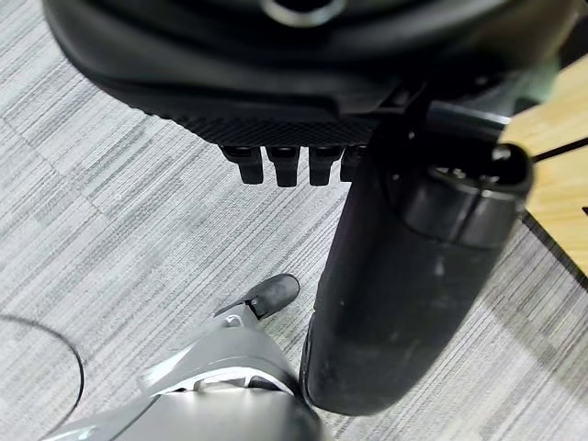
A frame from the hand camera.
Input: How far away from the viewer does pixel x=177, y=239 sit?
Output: 23.0in.
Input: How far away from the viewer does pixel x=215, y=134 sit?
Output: 3.1in.
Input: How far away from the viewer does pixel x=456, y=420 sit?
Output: 23.7in.
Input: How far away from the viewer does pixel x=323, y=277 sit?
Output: 2.6in.
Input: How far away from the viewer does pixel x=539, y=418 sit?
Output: 24.6in.
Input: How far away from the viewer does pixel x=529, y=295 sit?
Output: 25.4in.
